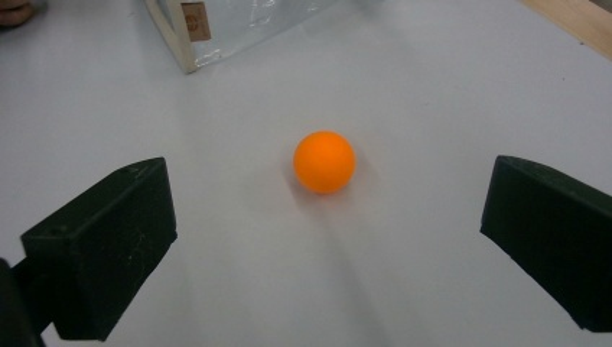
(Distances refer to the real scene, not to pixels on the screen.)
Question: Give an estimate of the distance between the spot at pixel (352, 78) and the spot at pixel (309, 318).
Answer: 19.2 centimetres

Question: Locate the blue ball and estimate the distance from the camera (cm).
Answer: not in frame

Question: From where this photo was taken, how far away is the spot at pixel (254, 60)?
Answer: 28.6 centimetres

